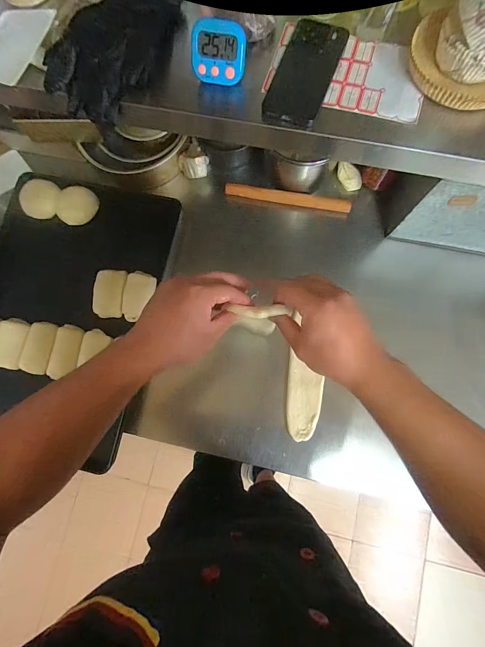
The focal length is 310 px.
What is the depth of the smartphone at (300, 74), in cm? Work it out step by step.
Edge pixels: (324, 22), (281, 126)
Physical span parallel to the image plane ≈ 15.0 cm
Span in the image = √((324 − 281)² + (126 − 22)²) = 113 px
Distance = focal length × physical span / span in the image = 310 × 15.0 / 113 = 41.2 cm
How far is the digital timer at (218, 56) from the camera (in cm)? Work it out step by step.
Edge pixels: (218, 17), (218, 85)
Physical span parallel to the image plane ≈ 8.7 cm
Span in the image = 85 − 17 = 68 px
Distance = focal length × physical span / span in the image = 310 × 8.7 / 68 = 39.7 cm
